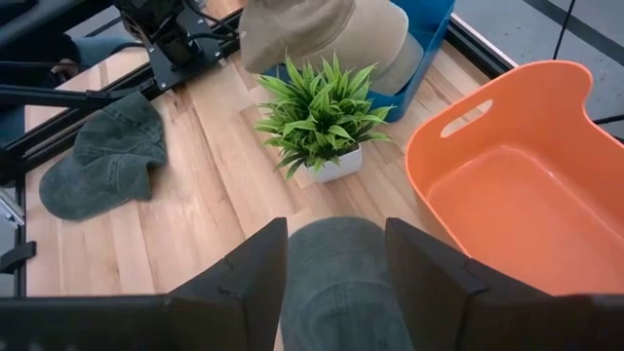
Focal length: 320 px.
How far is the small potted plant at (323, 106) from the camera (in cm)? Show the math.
True size ≈ 11.3 cm
Opposite edges: (263, 132), (368, 87)
Size in the image = sqrt((368 - 263)^2 + (132 - 87)^2) = 114 px
Depth = focal length * true size / size in the image = 320 * 11.3 / 114 = 31.7 cm
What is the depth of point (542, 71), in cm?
29.3
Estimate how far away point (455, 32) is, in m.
0.45
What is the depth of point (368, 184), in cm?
40.4
